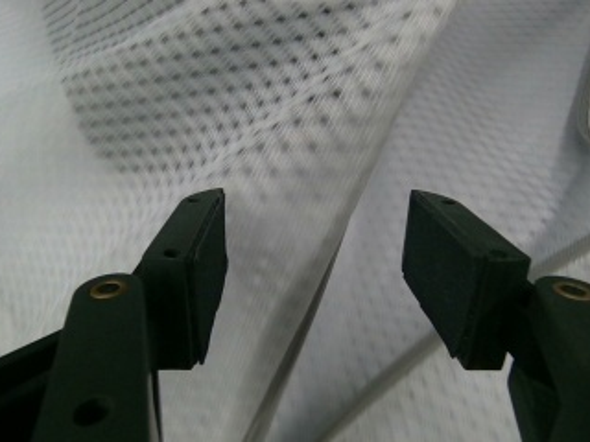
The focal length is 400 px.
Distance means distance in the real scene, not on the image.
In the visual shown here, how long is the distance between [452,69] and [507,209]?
87 mm

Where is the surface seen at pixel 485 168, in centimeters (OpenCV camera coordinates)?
(8.9, -2.5, 18.8)

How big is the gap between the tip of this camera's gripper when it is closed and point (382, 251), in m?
0.071

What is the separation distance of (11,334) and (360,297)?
160 millimetres

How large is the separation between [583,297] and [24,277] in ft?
0.709

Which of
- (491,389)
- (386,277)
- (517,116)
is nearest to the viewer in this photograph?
(491,389)

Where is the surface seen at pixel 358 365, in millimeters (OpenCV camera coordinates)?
(25, 57, 157)

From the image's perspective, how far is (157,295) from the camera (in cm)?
7.8

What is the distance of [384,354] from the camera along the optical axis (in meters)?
0.157

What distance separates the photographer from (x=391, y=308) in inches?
6.44

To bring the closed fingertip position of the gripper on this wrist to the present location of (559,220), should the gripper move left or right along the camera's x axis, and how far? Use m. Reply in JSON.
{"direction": "right", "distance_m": 0.104}

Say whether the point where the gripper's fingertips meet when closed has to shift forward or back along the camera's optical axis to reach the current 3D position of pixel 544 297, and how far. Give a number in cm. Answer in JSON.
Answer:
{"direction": "back", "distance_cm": 4.1}

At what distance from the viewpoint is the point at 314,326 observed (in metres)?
0.165

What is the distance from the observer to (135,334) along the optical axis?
6.0cm

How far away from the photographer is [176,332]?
0.078 m

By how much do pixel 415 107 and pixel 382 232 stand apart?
0.243ft

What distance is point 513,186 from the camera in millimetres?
181

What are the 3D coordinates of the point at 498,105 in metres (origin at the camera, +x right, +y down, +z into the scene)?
(0.104, -0.059, 0.205)

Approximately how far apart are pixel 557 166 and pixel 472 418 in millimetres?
118

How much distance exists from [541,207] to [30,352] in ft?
0.620

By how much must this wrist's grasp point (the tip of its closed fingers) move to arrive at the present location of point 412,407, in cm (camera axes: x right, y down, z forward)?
(3.5, 6.7, 3.6)

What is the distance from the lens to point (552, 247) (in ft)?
0.544

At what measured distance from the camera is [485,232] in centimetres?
8.5

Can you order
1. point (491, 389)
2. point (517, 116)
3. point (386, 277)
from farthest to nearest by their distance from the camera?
point (517, 116) → point (386, 277) → point (491, 389)

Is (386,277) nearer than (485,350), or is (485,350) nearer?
(485,350)

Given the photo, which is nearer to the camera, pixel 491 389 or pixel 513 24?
pixel 491 389

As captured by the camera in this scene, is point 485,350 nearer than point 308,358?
Yes
